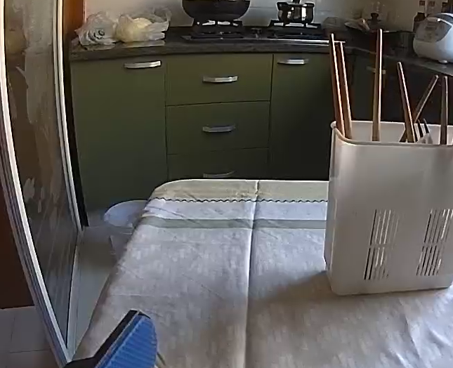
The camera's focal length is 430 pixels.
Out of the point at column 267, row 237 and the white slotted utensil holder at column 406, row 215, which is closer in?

the white slotted utensil holder at column 406, row 215

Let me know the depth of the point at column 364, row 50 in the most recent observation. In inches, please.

70.0 inches

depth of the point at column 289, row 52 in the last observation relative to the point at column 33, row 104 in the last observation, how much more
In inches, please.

26.2 inches

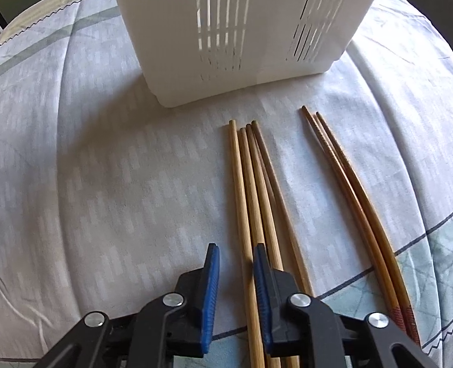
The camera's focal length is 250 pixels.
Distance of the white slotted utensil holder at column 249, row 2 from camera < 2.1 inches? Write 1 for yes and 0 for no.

0

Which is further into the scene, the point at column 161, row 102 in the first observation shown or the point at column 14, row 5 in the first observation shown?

the point at column 161, row 102 in the first observation shown

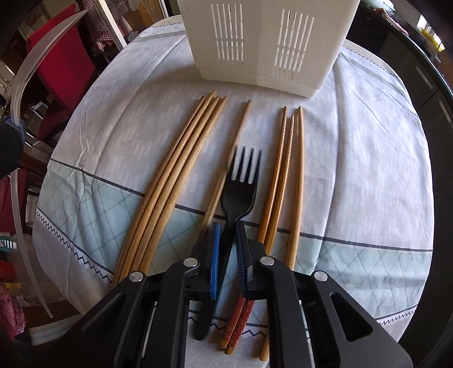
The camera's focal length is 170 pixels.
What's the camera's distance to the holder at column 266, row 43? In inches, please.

4.1 inches

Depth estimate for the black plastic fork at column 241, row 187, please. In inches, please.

5.3 inches

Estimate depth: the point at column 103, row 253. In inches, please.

5.1 inches

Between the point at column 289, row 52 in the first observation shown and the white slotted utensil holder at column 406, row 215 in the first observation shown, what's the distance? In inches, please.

62.7 inches

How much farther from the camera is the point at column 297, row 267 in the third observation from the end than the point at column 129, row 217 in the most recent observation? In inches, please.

12.0 inches

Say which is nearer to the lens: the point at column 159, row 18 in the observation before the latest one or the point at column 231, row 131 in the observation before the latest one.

the point at column 159, row 18 in the observation before the latest one

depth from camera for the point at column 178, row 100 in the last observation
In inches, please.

6.5 inches

